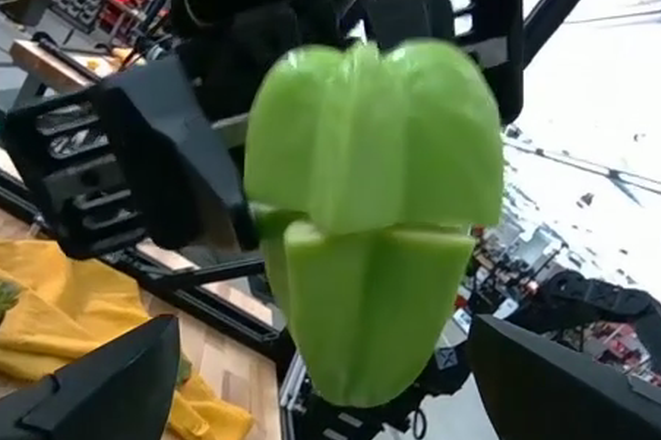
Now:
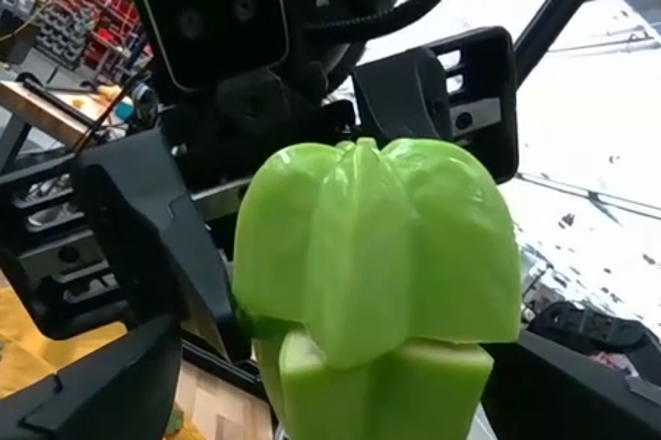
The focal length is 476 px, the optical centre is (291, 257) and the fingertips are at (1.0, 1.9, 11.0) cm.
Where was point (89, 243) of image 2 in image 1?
[112, 169]
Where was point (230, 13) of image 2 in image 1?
out of view
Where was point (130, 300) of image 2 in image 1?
[147, 225]
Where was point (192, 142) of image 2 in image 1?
[207, 75]
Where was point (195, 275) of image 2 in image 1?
[208, 173]
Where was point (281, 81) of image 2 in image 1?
[295, 13]
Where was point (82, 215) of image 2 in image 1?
[105, 142]
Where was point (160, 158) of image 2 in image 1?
[178, 84]
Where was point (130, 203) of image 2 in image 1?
[150, 123]
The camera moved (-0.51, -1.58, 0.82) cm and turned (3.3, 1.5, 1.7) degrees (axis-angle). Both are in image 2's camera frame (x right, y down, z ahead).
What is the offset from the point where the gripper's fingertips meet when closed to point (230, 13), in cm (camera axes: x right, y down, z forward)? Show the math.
In image 1: out of view, so can't triangulate
Depth ≈ 14.9 cm
Right of the camera = (x - centre x) × depth / focal length = (230 - 291) × 14.9 / 476 = -1.9 cm
Down from the camera = (y - centre y) × depth / focal length = (13 - 257) × 14.9 / 476 = -7.6 cm
From the fingertips = (right, down, depth) - fingertips = (-1.9, -7.6, 14.9) - (1.0, 1.9, 11.0) = (-2.9, -9.5, 3.9) cm
Is that point where the fingertips would close? no
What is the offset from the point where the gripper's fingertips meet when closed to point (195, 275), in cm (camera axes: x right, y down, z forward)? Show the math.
In image 1: (208, 173)
Lens distortion: small
Corrected for the turn = (208, 173) rotated by (-3.3, -1.5, -1.7) degrees = (194, 203)
Disparity in y = 203 - 275 = -72 px
Pixels from centre = 203 - 257 = -54 px
Depth = (focal length × move down - pixels from centre × move ahead) / disparity = (476 × (-1.58) - (-54) × 0.82) / (-72) = (-752.08 - (-44.28)) / (-72) = -707.8 / (-72) = 9.8 cm
Right of the camera = (x - centre x) × depth / focal length = (195 - 291) × 9.8 / 476 = -2.0 cm
Down from the camera = (y - centre y) × depth / focal length = (275 - 257) × 9.8 / 476 = 0.4 cm
From the fingertips = (right, down, depth) - fingertips = (-2.0, 0.4, 9.8) - (1.0, 1.9, 11.0) = (-3.0, -1.5, -1.2) cm
Is that point where the fingertips would close? no
